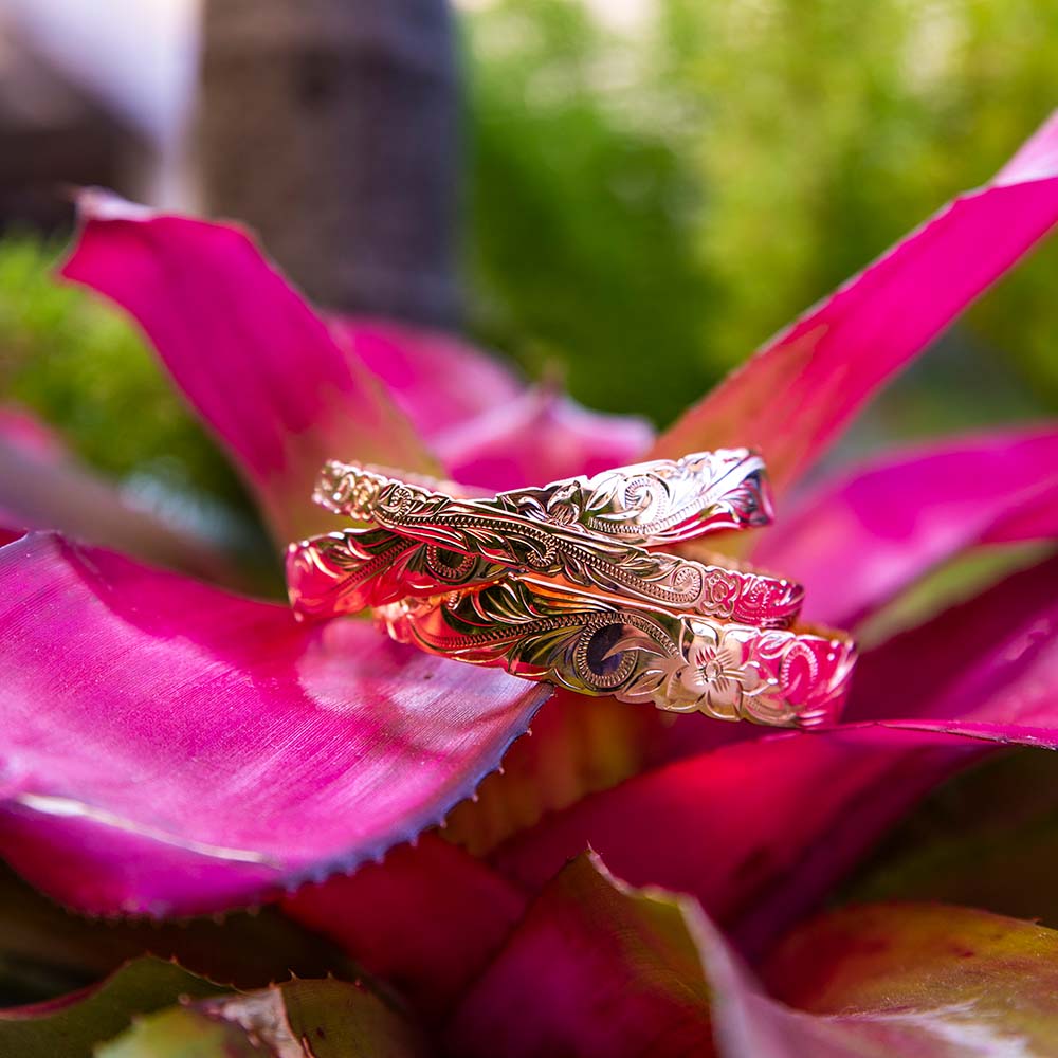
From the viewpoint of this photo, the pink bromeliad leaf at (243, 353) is 258 millimeters away.
